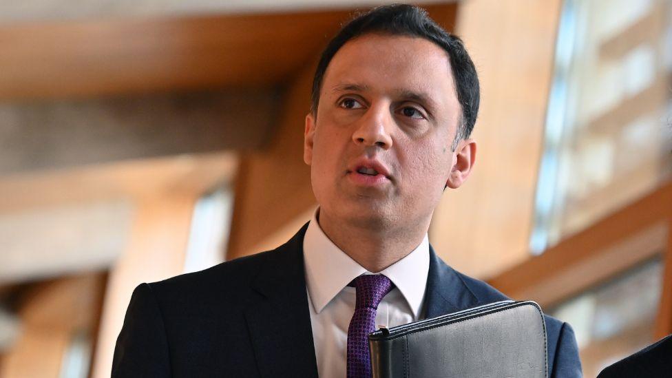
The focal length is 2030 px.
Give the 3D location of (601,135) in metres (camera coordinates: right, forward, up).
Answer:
(1.26, 9.59, 0.25)

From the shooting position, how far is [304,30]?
11.7 meters

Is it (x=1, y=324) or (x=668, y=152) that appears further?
(x=1, y=324)

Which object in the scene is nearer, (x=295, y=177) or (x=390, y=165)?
(x=390, y=165)

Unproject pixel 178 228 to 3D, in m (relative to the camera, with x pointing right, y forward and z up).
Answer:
(-1.71, 22.00, -0.43)

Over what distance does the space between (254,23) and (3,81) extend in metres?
1.73

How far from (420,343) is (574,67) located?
24.8ft

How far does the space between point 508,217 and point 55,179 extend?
7.40 m

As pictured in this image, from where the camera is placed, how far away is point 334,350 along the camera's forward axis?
3.56m

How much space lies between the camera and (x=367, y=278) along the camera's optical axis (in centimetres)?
367

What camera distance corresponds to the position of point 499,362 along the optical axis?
3.17 metres

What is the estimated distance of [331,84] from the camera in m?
3.81

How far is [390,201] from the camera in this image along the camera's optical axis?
354 centimetres

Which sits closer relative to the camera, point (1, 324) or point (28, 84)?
point (28, 84)

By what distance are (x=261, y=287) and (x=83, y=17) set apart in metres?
5.02

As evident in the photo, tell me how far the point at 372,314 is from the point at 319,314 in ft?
0.55

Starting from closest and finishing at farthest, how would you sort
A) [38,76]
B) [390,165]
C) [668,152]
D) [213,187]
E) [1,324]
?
[390,165] → [668,152] → [38,76] → [213,187] → [1,324]

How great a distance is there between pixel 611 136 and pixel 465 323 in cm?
640

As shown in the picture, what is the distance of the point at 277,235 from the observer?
14328mm

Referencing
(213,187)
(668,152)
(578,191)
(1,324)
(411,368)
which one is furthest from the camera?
(1,324)

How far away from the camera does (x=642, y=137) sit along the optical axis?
8.84m

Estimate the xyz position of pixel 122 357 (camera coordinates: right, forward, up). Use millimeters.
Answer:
(-358, 3396, -281)

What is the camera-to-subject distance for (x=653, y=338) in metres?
7.59
